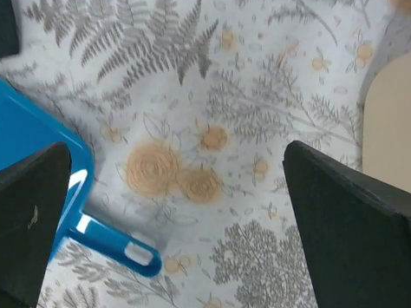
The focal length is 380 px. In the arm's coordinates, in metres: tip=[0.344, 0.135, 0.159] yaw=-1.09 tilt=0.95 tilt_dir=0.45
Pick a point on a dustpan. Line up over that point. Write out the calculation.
Dustpan: at (11, 139)
Going straight down, the gripper lands at: (172, 141)
Gap right in the image ≈ -0.127 m
Gap up in the image ≈ 0.003 m
Image right, in the arm's axes = (cos(yaw), sin(yaw)) = (cos(-1.09), sin(-1.09)) = (0.462, -0.887)
Image up, in the arm's axes = (-sin(yaw), cos(yaw)) = (0.887, 0.462)
Move = gap right * image right + gap up * image up = -0.127 * (0.462, -0.887) + 0.003 * (0.887, 0.462) = (-0.056, 0.114) m
Goal = tip + move = (0.344, 0.135) + (-0.056, 0.114) = (0.288, 0.249) m
Length of the move = sqrt((-0.056)^2 + 0.114^2) = 0.127 m
Lined up before moving (within 0.02 m)? 0.127 >= 0.02, so no
